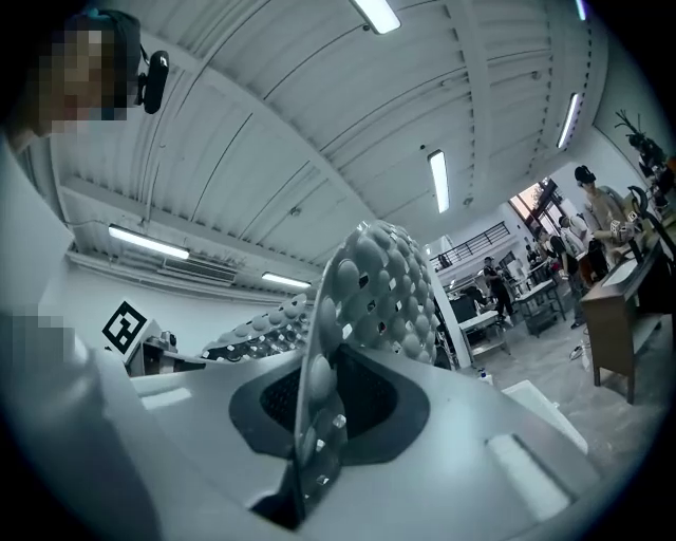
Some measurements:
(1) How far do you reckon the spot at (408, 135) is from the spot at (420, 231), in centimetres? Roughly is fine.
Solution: 202
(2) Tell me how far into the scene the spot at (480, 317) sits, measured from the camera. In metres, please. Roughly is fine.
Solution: 2.07
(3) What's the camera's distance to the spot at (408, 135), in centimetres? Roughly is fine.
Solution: 128
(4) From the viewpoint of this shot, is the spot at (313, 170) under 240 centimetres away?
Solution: Yes
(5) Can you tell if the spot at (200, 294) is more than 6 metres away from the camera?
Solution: No
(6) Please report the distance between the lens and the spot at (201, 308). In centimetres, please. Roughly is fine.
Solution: 238
